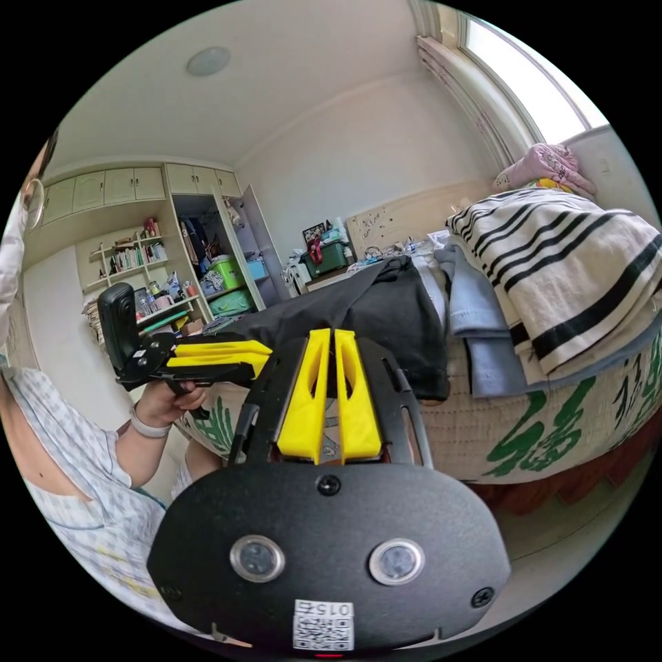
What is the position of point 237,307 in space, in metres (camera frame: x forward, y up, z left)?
(2.583, 0.413, 1.335)

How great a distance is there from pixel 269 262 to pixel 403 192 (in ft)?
7.609

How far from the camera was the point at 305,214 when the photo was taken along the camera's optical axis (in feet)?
8.528

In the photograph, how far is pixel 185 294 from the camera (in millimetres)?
2033

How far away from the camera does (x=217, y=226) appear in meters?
2.575

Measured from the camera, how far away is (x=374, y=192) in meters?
2.156

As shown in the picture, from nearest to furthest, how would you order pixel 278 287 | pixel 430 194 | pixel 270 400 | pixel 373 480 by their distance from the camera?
pixel 373 480, pixel 270 400, pixel 430 194, pixel 278 287

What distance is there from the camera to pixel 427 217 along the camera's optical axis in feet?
6.632

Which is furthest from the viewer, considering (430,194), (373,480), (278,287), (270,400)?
(278,287)

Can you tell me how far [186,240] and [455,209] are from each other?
136.43 inches

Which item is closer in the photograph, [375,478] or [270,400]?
[375,478]

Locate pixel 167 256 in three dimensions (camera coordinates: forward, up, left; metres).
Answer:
(2.015, 1.116, 2.281)

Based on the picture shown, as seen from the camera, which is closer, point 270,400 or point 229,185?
point 270,400

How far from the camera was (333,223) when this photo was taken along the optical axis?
2.456 m

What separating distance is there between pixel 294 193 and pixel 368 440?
3.349 m

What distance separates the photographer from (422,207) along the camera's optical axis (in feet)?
6.585

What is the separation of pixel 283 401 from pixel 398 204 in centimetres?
281.4

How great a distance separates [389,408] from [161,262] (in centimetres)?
324.0

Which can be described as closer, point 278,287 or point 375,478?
point 375,478

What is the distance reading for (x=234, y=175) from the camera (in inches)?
101.35

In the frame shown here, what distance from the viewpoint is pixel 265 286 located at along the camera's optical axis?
3.256 metres

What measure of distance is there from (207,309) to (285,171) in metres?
2.414

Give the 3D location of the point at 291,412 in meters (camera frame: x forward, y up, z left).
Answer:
(0.070, -0.029, 0.015)
